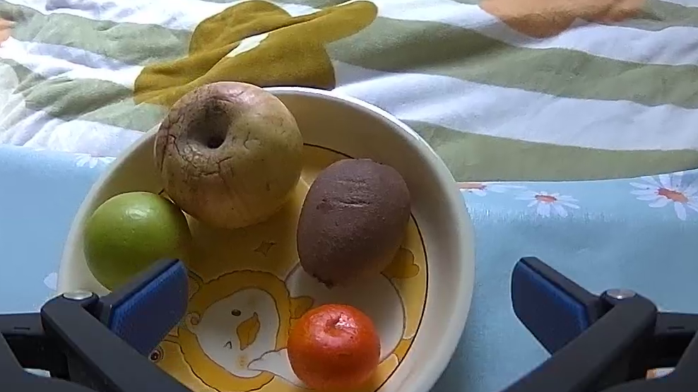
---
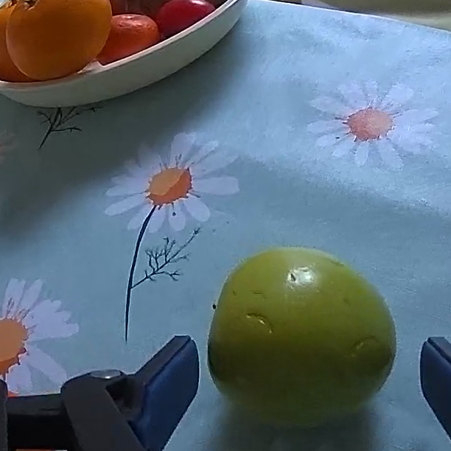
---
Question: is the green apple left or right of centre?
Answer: right

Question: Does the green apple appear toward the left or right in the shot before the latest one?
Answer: left

